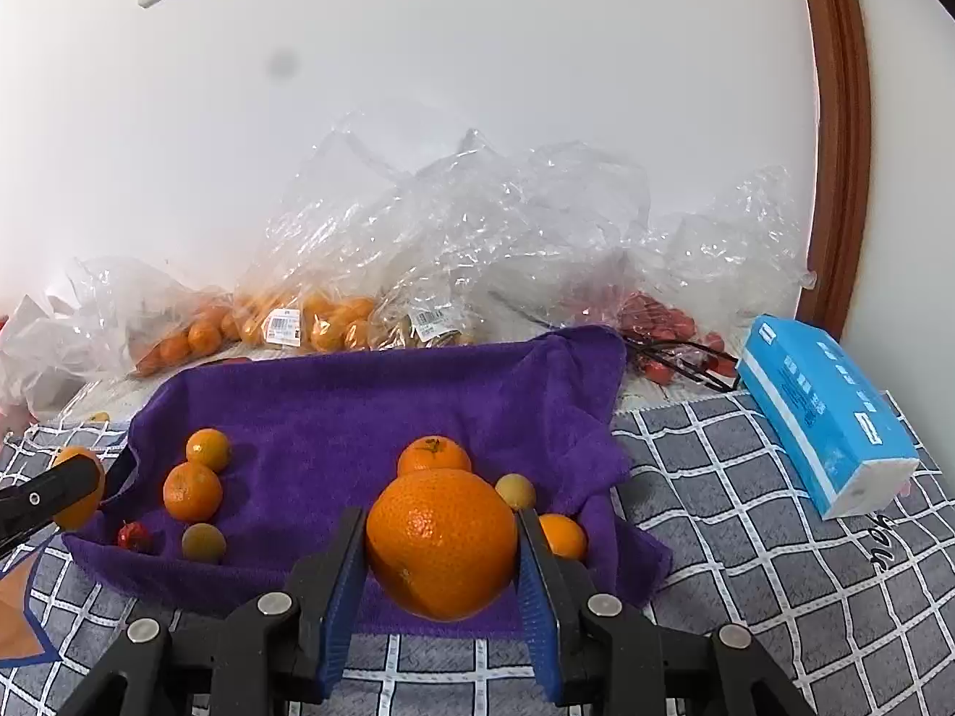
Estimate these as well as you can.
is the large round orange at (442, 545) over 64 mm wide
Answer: no
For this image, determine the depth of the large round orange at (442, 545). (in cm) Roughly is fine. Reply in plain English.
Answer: The large round orange at (442, 545) sits 10 cm from the camera.
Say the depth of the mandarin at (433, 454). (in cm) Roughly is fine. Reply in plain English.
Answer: In this image, the depth of the mandarin at (433, 454) is roughly 24 cm.
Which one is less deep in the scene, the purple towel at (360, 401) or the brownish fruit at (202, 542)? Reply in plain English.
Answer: Of the purple towel at (360, 401) and the brownish fruit at (202, 542), the camera is closer to the brownish fruit.
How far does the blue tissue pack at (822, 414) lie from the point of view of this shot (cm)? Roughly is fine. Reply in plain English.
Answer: From the viewpoint of this photo, the blue tissue pack at (822, 414) is 20 cm away.
